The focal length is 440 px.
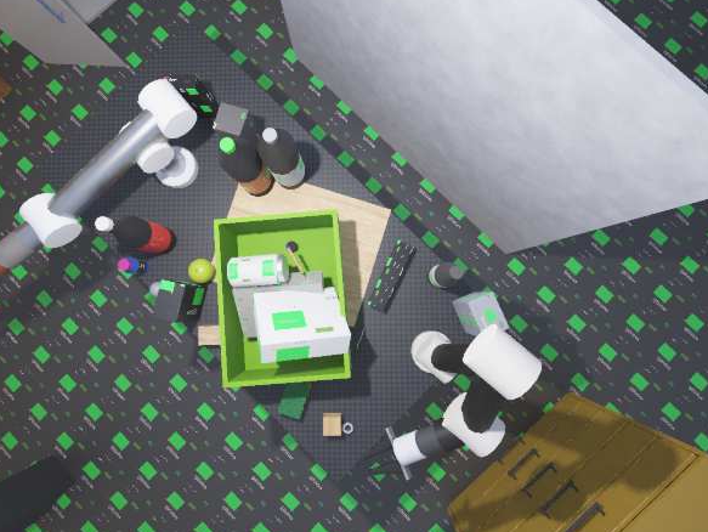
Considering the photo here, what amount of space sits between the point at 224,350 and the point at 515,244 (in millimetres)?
1157

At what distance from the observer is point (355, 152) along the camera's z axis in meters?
1.890

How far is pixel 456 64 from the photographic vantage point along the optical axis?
1.051m

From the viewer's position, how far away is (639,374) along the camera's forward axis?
1.824 meters

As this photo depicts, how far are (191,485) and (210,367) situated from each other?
477mm

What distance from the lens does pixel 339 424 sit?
115.0cm

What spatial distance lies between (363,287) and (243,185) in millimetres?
418

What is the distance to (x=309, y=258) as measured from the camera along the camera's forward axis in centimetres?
122.1

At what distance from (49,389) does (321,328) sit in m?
1.508

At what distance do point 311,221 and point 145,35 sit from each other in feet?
4.801

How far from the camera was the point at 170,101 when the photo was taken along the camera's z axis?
37.58 inches

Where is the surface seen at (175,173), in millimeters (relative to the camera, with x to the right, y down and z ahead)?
(-484, -252, 1178)

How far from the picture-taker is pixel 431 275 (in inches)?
44.88

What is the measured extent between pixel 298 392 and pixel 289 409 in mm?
49

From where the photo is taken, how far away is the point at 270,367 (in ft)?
3.944

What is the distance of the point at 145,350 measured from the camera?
1.840 m

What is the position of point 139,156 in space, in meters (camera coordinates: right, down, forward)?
(-0.494, -0.253, 0.997)

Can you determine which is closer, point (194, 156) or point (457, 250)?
point (194, 156)

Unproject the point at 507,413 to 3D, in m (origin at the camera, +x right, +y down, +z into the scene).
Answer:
(0.617, 0.596, 1.816)
